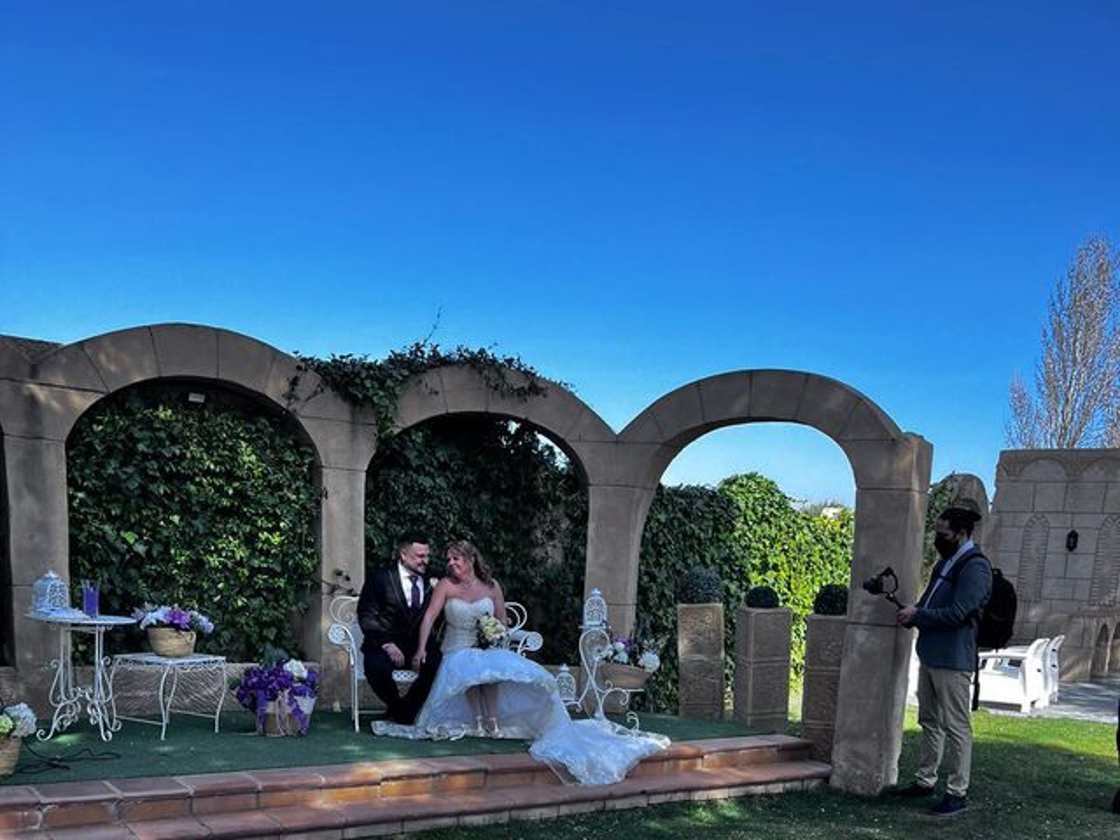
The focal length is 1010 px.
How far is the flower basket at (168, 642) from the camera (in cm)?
664.1
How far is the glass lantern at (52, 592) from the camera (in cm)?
644.9
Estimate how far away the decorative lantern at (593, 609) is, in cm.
825.0
